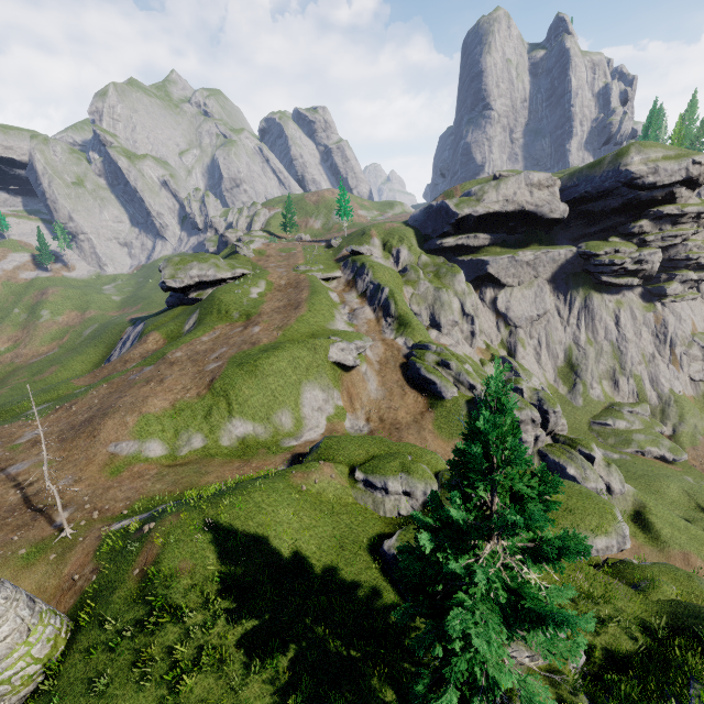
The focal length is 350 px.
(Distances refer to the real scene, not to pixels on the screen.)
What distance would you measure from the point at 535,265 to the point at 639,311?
20057 mm

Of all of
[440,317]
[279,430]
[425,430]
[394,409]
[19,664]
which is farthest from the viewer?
[440,317]

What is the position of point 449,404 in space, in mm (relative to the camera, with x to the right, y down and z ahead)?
(9697, 5205, 35062)

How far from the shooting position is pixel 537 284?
62719mm

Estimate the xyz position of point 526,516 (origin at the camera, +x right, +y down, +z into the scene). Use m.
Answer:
(4.06, 3.83, 8.19)

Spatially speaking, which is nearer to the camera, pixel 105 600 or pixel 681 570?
pixel 105 600

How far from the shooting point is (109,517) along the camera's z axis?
2123cm

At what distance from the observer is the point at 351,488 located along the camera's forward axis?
74.5 ft

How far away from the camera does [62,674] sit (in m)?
13.4

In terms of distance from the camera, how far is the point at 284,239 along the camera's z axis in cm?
7588

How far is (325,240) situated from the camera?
73.9 m

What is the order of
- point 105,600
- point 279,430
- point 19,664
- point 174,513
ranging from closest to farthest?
point 19,664, point 105,600, point 174,513, point 279,430

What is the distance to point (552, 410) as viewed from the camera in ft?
102

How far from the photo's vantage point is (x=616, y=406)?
56.0 meters

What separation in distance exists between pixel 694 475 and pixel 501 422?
196ft

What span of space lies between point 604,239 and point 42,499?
82.0 m

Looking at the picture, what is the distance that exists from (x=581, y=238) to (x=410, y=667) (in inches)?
2964

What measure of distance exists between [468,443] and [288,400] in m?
25.0

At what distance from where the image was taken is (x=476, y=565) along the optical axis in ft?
26.5

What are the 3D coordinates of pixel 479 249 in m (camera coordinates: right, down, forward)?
(23.82, -19.28, 66.00)

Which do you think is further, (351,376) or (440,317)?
(440,317)

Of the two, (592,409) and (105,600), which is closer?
(105,600)

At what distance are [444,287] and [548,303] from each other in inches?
811
